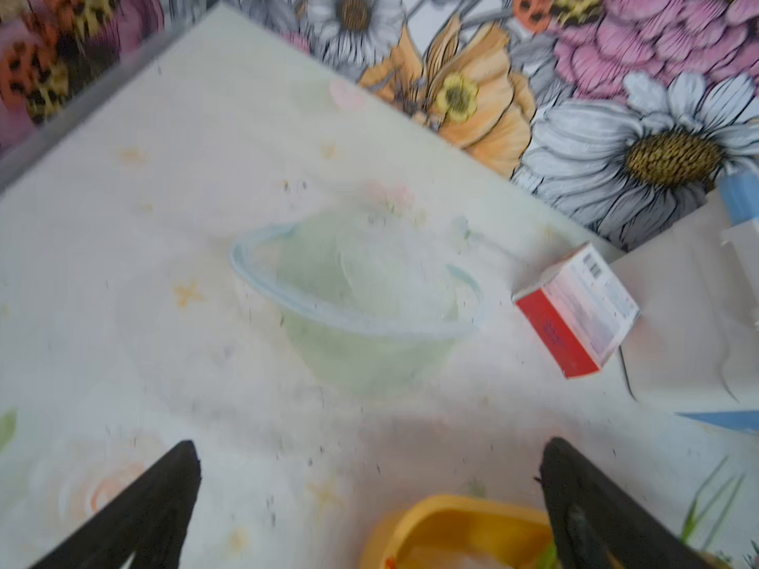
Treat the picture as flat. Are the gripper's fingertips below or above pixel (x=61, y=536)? above
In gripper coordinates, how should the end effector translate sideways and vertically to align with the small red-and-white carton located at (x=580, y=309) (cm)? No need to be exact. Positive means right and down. 23, 13
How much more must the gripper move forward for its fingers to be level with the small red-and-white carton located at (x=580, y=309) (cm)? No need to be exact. 27
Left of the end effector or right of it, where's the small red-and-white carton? right
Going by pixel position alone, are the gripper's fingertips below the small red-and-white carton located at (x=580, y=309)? yes
